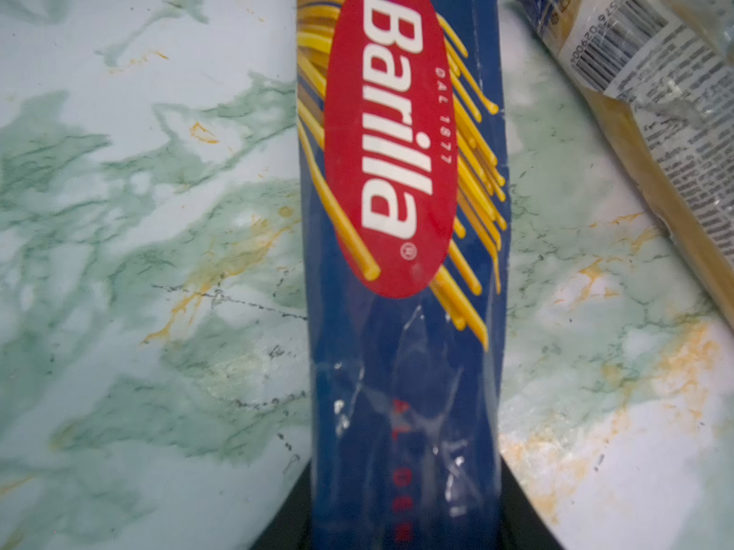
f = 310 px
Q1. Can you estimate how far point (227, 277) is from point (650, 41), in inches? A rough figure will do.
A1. Around 7 in

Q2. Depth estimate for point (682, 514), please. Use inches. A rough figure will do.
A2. Around 4 in

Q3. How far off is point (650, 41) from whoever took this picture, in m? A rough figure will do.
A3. Around 0.10 m

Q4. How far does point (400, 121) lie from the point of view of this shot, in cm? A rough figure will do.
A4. Around 7 cm

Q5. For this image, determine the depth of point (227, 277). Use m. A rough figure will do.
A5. Around 0.12 m

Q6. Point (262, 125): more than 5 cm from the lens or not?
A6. Yep

